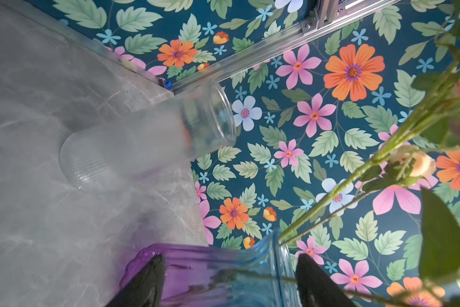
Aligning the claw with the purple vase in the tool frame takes 30 millimetres to the left and 135 millimetres down.
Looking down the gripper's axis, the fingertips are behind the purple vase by 91 millimetres.
